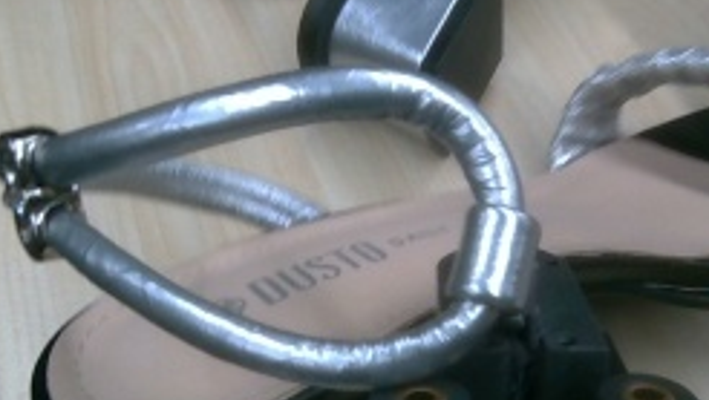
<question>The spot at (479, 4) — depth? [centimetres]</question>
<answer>About 19.6 centimetres.</answer>
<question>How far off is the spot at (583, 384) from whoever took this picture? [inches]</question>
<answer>About 2.9 inches.</answer>
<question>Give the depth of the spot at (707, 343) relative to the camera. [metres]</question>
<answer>About 0.181 metres.</answer>
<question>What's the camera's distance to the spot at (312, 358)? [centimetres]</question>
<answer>About 7.4 centimetres.</answer>
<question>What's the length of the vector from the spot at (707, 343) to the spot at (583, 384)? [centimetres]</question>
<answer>About 13.8 centimetres.</answer>
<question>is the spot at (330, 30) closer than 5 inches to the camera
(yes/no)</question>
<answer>No.</answer>
